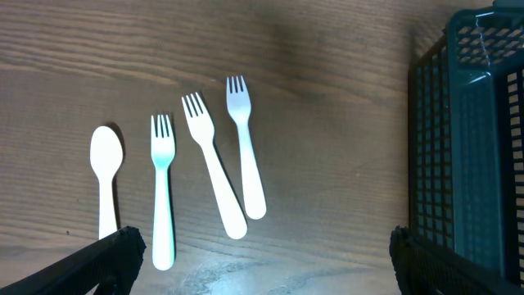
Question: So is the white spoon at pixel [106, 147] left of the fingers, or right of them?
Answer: Left.

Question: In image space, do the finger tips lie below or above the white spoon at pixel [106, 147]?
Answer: Below.

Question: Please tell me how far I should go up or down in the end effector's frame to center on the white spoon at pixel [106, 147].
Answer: 5.2 cm down.

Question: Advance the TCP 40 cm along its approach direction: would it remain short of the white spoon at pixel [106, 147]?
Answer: No.

